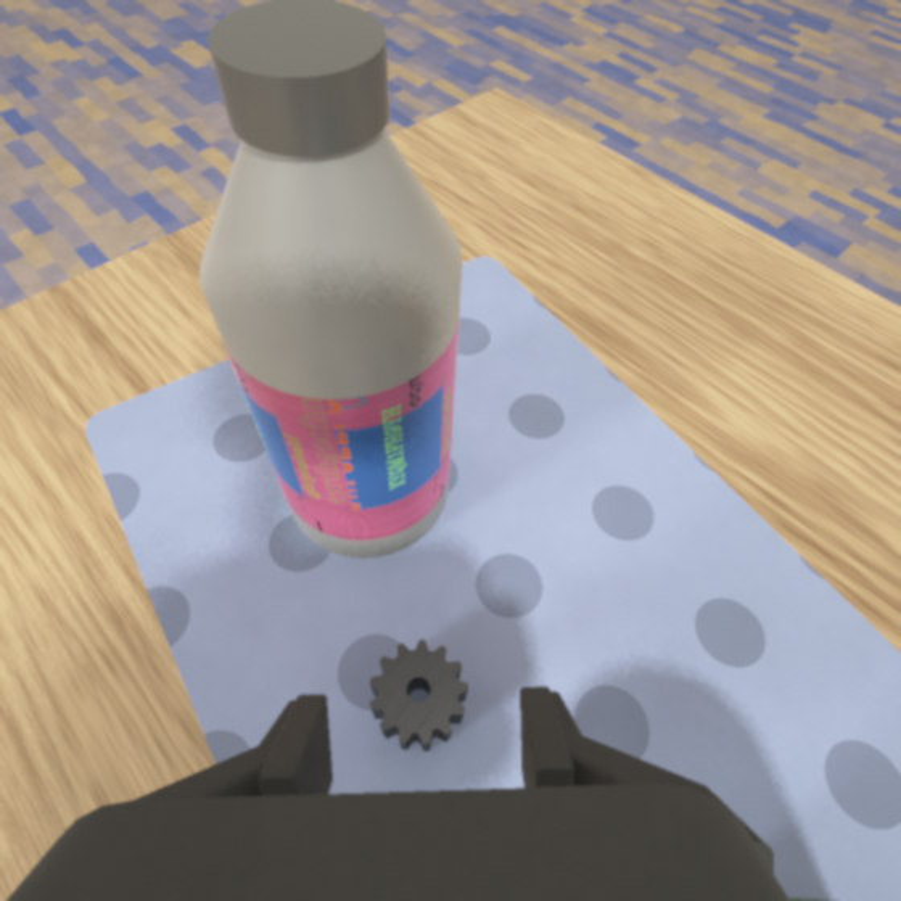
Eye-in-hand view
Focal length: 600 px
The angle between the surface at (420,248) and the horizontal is 60°.
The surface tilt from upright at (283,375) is 0°.
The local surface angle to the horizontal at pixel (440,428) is 90°.
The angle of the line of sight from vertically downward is 34°.
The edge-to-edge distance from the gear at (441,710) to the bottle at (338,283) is 3.6 centimeters.
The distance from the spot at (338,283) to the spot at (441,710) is 12.1 centimeters.
